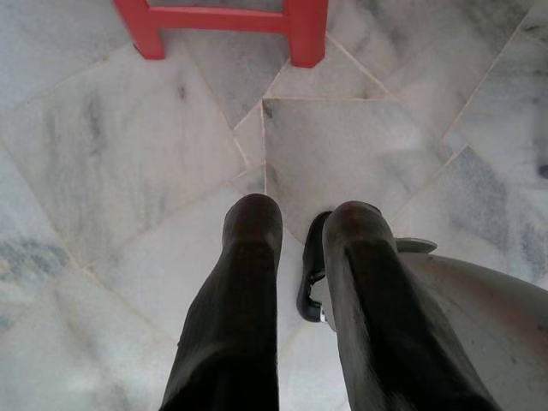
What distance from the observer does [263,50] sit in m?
0.634

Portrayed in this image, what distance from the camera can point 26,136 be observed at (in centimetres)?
64.0

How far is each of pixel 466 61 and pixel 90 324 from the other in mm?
844

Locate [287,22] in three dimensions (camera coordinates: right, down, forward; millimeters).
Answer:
(14, -265, 502)

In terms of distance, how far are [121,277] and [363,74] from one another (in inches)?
22.79

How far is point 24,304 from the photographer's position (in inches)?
25.17

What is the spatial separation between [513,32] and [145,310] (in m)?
0.847

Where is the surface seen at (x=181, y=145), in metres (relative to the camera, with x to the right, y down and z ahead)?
(-0.174, -0.111, 0.637)

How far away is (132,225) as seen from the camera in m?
0.638

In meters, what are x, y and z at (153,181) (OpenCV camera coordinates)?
(-0.226, -0.045, 0.638)

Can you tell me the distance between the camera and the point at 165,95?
2.087 ft

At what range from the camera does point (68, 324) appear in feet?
2.097

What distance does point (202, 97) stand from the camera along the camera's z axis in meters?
0.635

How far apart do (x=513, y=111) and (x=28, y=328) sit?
97.9 cm

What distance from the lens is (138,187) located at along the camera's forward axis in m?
0.638

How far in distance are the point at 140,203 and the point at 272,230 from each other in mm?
603

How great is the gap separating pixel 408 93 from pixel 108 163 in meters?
0.564

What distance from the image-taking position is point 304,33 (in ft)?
1.719
